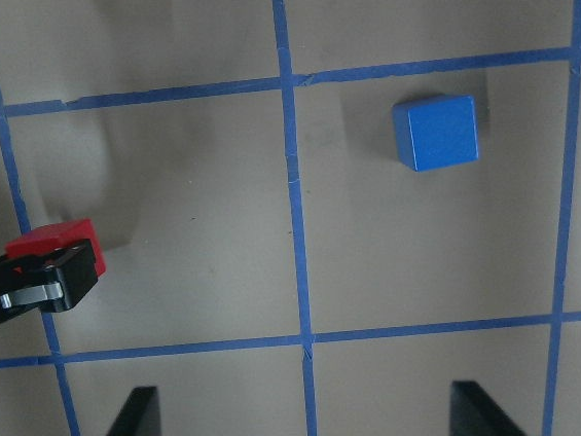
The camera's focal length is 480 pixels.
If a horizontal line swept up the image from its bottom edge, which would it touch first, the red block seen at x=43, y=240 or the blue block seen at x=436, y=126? the red block
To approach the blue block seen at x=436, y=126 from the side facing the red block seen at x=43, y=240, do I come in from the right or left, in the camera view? left
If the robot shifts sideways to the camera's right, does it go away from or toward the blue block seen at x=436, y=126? toward
